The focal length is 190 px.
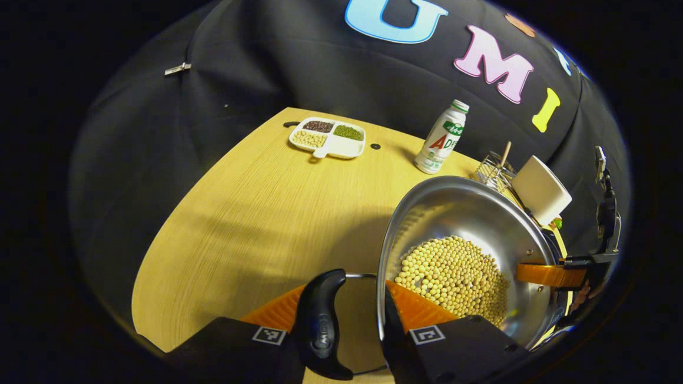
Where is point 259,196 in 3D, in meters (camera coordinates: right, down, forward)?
(-0.117, 0.006, 0.250)

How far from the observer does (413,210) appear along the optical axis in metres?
0.18

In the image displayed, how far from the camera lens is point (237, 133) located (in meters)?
0.58

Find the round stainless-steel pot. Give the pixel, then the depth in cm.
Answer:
(461,212), 21.4 cm

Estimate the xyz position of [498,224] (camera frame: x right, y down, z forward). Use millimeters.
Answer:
(229, 52, 201)

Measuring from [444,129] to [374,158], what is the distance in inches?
6.60

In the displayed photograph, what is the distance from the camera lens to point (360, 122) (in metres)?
0.55

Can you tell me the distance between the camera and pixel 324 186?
0.30m

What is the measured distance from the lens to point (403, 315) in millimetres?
75

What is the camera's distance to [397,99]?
0.52 metres

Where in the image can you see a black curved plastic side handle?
[321,320]

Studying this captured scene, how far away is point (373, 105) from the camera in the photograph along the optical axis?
54.4 cm

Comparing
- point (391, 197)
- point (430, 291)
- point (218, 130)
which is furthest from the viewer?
point (218, 130)

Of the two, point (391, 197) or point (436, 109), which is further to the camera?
point (436, 109)

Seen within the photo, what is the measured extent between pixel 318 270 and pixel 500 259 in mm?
269

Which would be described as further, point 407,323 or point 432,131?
point 432,131

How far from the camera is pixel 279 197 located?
0.26 meters

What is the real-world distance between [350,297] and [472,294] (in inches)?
5.97

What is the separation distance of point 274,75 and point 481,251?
2.274 feet
